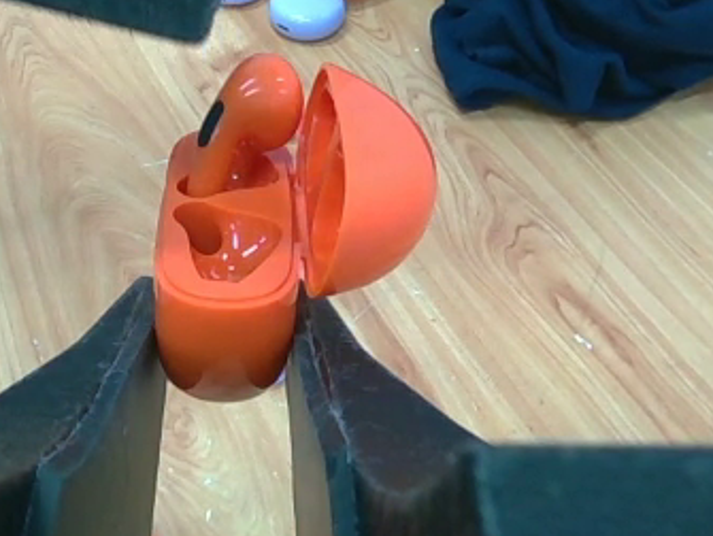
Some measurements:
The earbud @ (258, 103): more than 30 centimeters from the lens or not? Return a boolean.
false
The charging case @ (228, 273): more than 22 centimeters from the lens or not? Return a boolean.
false
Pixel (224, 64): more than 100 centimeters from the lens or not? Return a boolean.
false
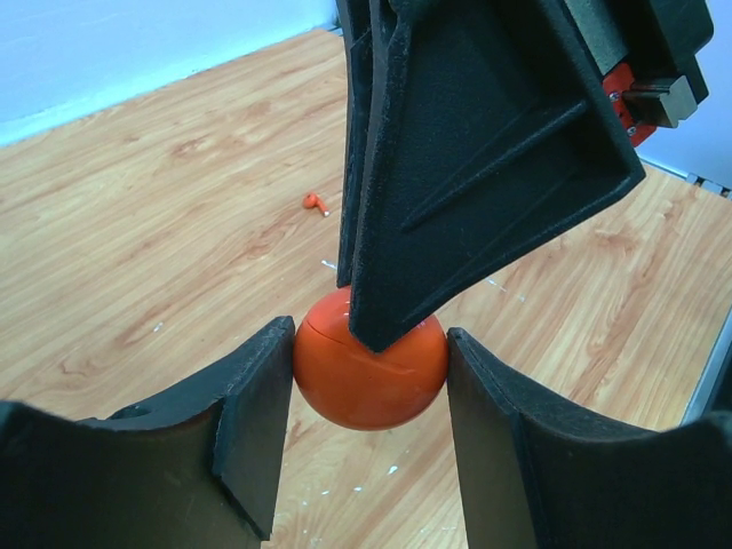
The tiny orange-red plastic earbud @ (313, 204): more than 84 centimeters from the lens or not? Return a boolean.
false
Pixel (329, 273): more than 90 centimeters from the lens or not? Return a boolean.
false
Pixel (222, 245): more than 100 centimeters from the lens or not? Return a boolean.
false
